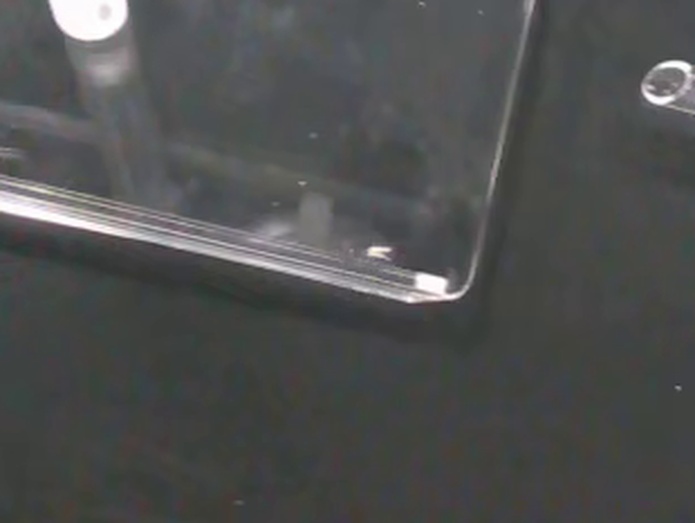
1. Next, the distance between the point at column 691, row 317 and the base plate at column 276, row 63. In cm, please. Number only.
11.3
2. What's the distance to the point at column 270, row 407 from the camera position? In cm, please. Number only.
30.0
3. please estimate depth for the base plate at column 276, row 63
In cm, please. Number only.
32.3
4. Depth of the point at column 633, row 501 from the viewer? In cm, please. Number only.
29.8
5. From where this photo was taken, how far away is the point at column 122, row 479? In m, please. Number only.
0.295
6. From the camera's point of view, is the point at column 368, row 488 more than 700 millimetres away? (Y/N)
N.
